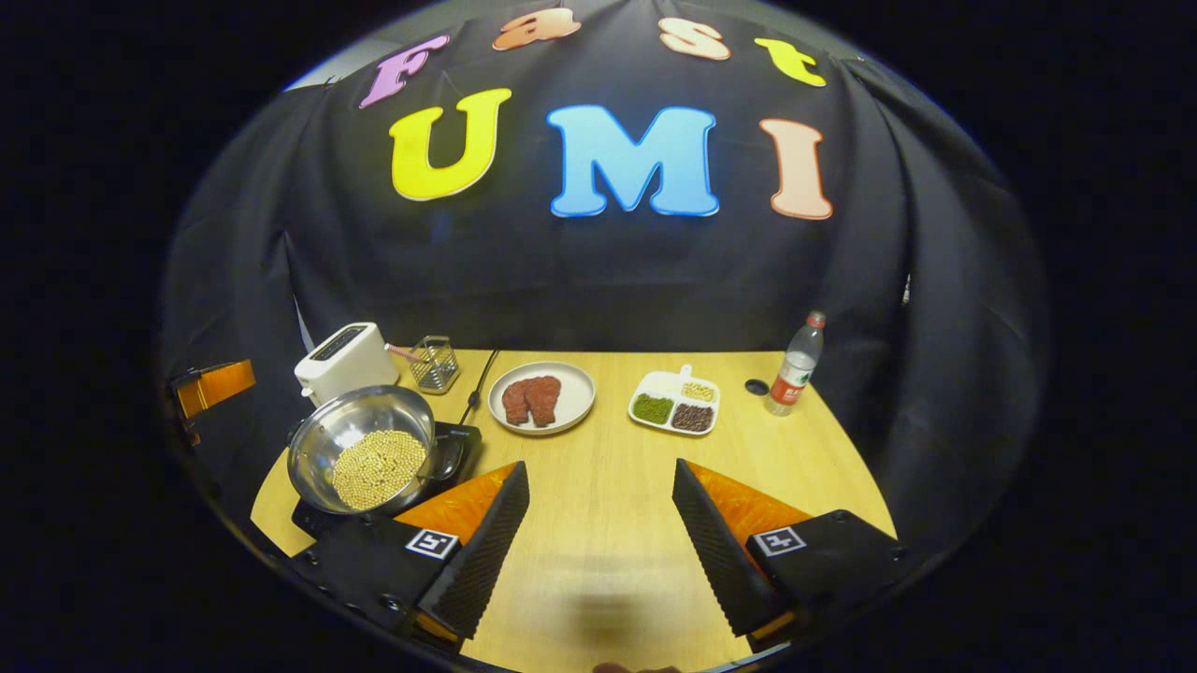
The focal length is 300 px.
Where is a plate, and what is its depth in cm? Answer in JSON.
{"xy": [575, 398], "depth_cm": 57.7}
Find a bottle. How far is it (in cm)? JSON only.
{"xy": [804, 349], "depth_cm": 43.4}
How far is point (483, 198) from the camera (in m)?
0.561
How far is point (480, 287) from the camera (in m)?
0.676
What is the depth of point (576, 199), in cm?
56.5
